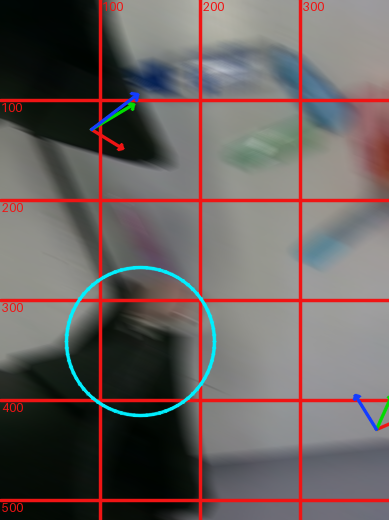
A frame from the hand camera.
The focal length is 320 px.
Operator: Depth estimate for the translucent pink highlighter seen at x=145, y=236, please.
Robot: 0.369m
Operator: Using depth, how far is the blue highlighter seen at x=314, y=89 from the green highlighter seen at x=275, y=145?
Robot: 0.055m
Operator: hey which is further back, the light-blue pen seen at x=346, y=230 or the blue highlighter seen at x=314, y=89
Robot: The light-blue pen
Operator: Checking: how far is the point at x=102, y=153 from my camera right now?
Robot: 0.138m
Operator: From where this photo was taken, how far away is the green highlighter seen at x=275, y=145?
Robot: 0.302m
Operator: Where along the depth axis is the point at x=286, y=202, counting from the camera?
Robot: 0.344m
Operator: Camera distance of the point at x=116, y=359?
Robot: 0.109m
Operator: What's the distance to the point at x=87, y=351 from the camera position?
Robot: 0.120m
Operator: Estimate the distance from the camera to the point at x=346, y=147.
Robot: 0.313m
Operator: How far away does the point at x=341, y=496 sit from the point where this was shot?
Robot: 0.570m
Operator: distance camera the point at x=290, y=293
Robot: 0.408m
